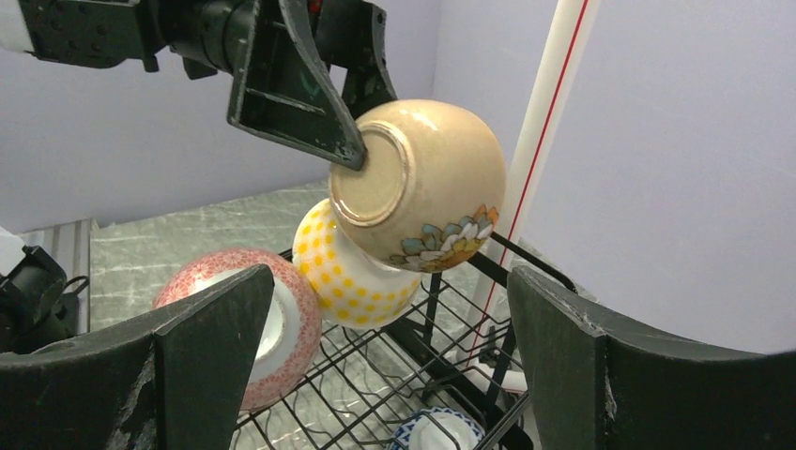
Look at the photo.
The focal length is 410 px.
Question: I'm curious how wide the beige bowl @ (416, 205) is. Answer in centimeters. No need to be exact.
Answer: 8 cm.

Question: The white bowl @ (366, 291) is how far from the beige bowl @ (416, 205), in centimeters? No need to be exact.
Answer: 12 cm.

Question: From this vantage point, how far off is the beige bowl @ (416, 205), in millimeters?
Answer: 215 mm.

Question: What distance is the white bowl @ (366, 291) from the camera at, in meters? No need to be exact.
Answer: 0.31 m.

